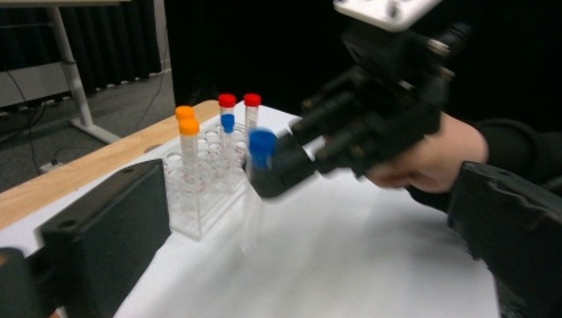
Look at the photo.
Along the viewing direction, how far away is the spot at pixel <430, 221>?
39.0 cm.
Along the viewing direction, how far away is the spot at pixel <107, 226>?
6.1 cm.
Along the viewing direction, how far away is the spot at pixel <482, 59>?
80.6 cm.
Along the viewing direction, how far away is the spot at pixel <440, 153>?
20.6 cm.
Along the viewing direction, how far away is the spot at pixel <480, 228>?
7.5 cm.
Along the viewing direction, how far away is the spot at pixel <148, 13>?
227.9 cm.
